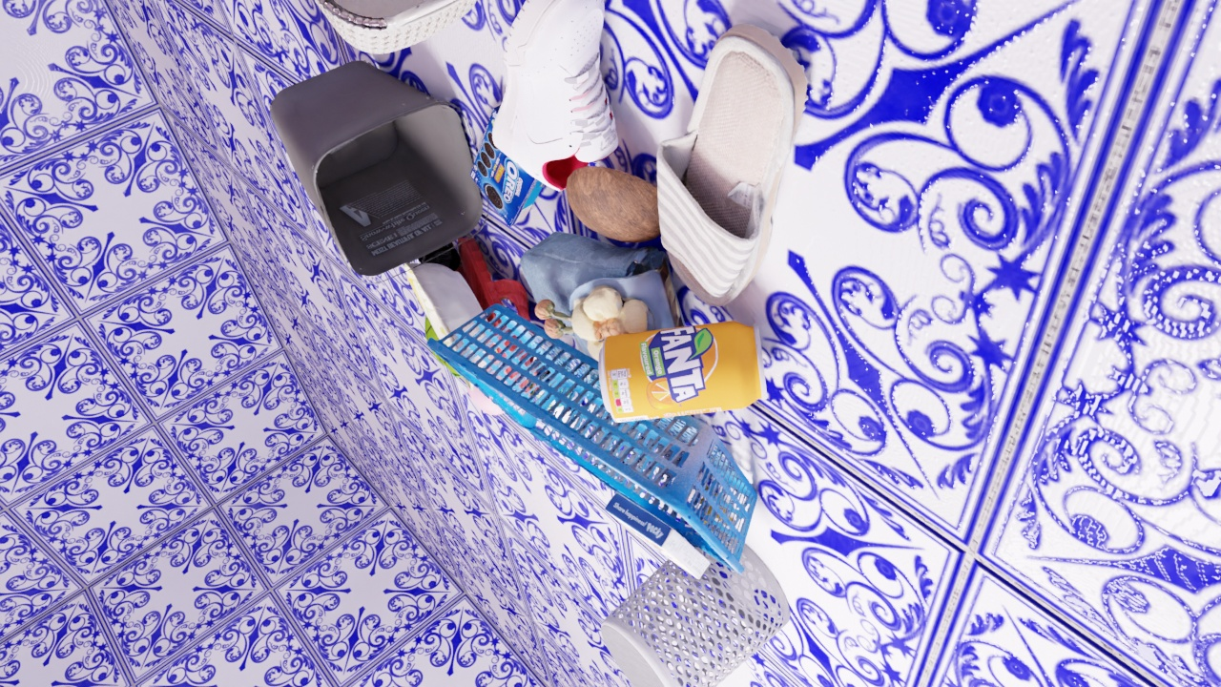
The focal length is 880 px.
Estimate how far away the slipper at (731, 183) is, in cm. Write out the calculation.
Edge pixels: (761, 28), (686, 286)
Actual size parallel to the image plane ≈ 21.1 cm
Size in the image = √((761 − 686)² + (286 − 28)²) = 269 px
Depth = focal length × actual size ÷ size in the image = 880 × 21.1 ÷ 269 = 69.0 cm
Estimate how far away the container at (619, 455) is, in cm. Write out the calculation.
Edge pixels: (430, 338), (742, 552)
Actual size parallel to the image plane ≈ 41.5 cm
Size in the image = √((742 − 430)² + (552 − 338)²) = 378 px
Depth = focal length × actual size ÷ size in the image = 880 × 41.5 ÷ 378 = 96.6 cm
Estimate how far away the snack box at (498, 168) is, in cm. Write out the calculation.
Edge pixels: (494, 111), (513, 224)
Actual size parallel to the image plane ≈ 12.7 cm
Size in the image = √((513 − 494)² + (224 − 111)²) = 115 px
Depth = focal length × actual size ÷ size in the image = 880 × 12.7 ÷ 115 = 97.2 cm
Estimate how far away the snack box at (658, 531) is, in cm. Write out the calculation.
Edge pixels: (611, 497), (706, 571)
Actual size parallel to the image plane ≈ 13.5 cm
Size in the image = √((706 − 611)² + (571 − 497)²) = 120 px
Depth = focal length × actual size ÷ size in the image = 880 × 13.5 ÷ 120 = 99.0 cm
